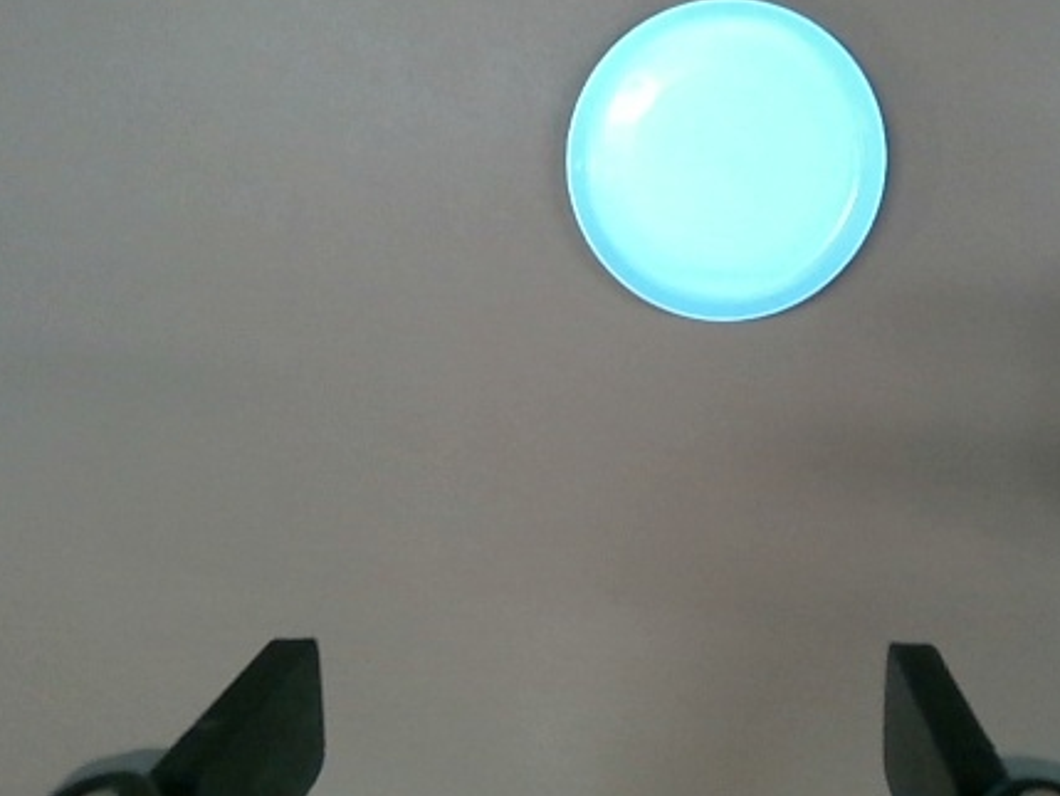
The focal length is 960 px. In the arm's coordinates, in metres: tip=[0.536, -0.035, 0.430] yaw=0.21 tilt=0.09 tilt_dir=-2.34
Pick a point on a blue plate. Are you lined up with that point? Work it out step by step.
Blue plate: at (730, 137)
Where the gripper would land: (698, 338)
Offset right in the image ≈ 0.022 m
Offset up in the image ≈ 0.121 m
Image right, in the arm's axes = (cos(yaw), sin(yaw)) = (cos(0.21), sin(0.21)) = (0.978, 0.208)
Image up, in the arm's axes = (-sin(yaw), cos(yaw)) = (-0.208, 0.978)
Move = offset right × image right + offset up × image up = 0.022 × (0.978, 0.208) + 0.121 × (-0.208, 0.978) = (-0.004, 0.123) m
New position = tip + move = (0.536, -0.035) + (-0.004, 0.123) = (0.532, 0.088) m
Length of the move = √((-0.004)² + 0.123²) = 0.123 m
Lined up (within 0.02 m)? 0.123 ≥ 0.02, so no
